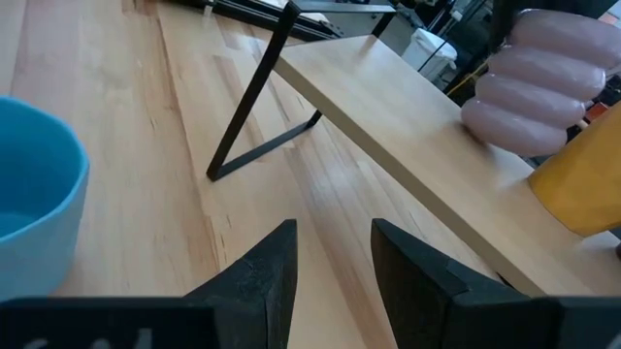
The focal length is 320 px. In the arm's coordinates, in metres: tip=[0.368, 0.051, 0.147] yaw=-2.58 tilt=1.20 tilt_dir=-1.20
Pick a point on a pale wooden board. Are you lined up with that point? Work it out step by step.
Pale wooden board: pixel (384, 106)
Going straight down, the gripper lands: below the image
Offset right in the image ≈ 0.065 m
Offset up in the image ≈ 0.154 m
Image right, in the arm's axes = (cos(yaw), sin(yaw)) = (cos(-2.58), sin(-2.58)) = (-0.846, -0.533)
Image up, in the arm's axes = (-sin(yaw), cos(yaw)) = (0.533, -0.846)
Move = offset right × image right + offset up × image up = 0.065 × (-0.846, -0.533) + 0.154 × (0.533, -0.846) = (0.027, -0.165) m
Target = tip + move = (0.368, 0.051) + (0.027, -0.165) = (0.395, -0.114) m
Distance to move = √(0.027² + (-0.165)²) = 0.167 m
Lined up (within 0.02 m)? 0.167 ≥ 0.02, so no
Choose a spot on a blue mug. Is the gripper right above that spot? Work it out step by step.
Blue mug: pixel (44, 160)
Going straight down, the gripper lands: below the image
Offset right in the image ≈ -0.133 m
Offset up in the image ≈ 0.067 m
Image right, in the arm's axes = (cos(yaw), sin(yaw)) = (cos(-2.58), sin(-2.58)) = (-0.846, -0.533)
Image up, in the arm's axes = (-sin(yaw), cos(yaw)) = (0.533, -0.846)
Move = offset right × image right + offset up × image up = -0.133 × (-0.846, -0.533) + 0.067 × (0.533, -0.846) = (0.148, 0.014) m
Target = tip + move = (0.368, 0.051) + (0.148, 0.014) = (0.516, 0.065) m
Distance to move = √(0.148² + 0.014²) = 0.149 m
Lined up (within 0.02 m)? 0.149 ≥ 0.02, so no
